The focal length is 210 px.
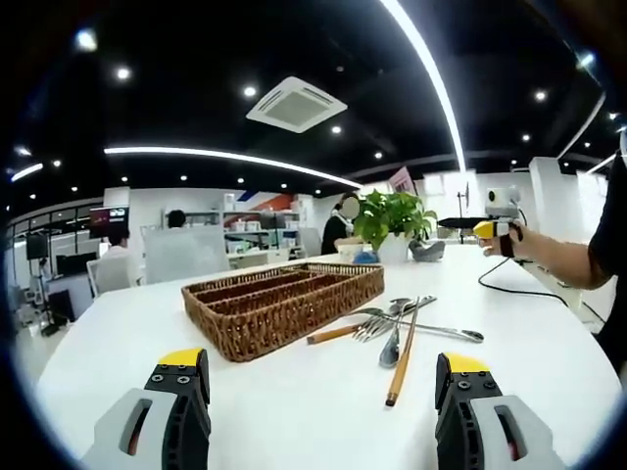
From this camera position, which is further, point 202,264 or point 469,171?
point 469,171

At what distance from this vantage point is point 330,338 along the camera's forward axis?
233 mm

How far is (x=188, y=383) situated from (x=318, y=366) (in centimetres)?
13.9

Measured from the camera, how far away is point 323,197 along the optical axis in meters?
5.889

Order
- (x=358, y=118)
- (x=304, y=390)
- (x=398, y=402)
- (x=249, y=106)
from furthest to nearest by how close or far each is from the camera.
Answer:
1. (x=358, y=118)
2. (x=249, y=106)
3. (x=304, y=390)
4. (x=398, y=402)

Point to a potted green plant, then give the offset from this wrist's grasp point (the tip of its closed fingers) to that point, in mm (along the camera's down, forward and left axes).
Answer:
[392, 219], offset (-182, 637, -265)

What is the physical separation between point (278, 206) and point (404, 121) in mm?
3820

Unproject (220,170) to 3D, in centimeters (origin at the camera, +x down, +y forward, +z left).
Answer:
(-184.7, 391.6, 229.7)

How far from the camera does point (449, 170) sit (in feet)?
13.576

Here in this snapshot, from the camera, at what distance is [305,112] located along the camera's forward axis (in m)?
2.032

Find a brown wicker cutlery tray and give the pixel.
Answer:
(265, 328)

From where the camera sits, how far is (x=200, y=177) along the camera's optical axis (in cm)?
375.2

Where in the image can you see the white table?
(108, 343)

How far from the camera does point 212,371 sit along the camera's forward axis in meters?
0.160

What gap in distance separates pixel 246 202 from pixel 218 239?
13.936 feet

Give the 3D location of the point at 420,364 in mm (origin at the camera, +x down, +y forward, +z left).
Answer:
(102, 157, -89)

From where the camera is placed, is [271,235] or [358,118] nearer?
[358,118]

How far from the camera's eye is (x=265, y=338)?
20.6 centimetres

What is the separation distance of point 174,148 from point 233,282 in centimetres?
353.5

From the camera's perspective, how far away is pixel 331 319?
0.286 m
